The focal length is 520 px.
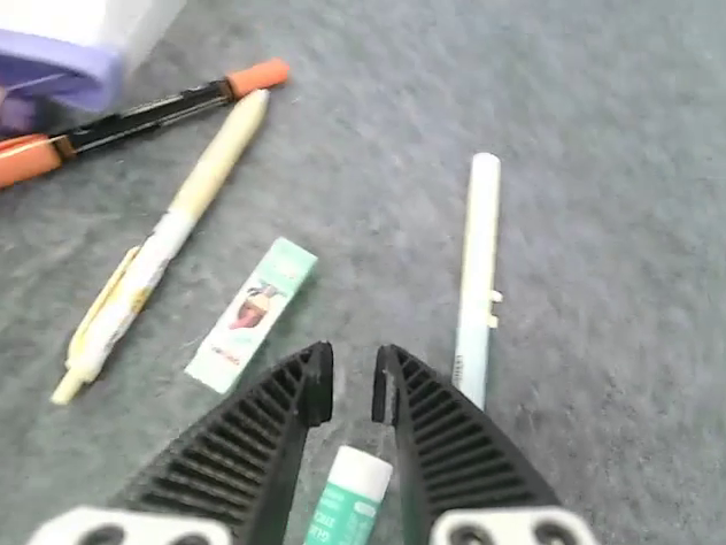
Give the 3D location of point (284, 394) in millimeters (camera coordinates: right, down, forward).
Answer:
(-17, 26, 111)

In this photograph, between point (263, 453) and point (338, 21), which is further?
point (338, 21)

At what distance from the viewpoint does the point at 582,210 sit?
0.25 metres

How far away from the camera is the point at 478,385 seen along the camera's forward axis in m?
0.20

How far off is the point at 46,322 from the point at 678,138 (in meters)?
0.31

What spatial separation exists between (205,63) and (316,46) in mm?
53

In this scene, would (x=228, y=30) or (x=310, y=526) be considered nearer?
(x=310, y=526)

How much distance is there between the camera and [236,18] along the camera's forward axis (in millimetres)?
247

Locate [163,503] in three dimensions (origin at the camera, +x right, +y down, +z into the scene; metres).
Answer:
(-0.030, 0.035, 0.079)

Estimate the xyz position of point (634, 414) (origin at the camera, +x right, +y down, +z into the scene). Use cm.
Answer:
(11.5, 6.0, 21.8)

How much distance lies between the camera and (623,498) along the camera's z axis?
0.20 meters

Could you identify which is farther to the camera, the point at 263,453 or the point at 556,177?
the point at 556,177

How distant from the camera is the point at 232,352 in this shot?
17.8cm

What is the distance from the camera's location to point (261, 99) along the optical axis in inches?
8.82

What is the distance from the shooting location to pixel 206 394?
0.610ft

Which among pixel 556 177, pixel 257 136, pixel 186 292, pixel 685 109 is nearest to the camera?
pixel 186 292

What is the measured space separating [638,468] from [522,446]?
0.05m

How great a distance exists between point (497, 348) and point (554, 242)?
2.43 inches

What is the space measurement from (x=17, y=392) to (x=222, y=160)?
0.11m

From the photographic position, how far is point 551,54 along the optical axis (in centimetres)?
28.3

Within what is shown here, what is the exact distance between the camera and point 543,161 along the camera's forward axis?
0.26 metres

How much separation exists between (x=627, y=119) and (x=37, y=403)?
299mm

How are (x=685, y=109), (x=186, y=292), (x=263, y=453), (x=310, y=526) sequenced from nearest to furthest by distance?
(x=263, y=453) < (x=310, y=526) < (x=186, y=292) < (x=685, y=109)
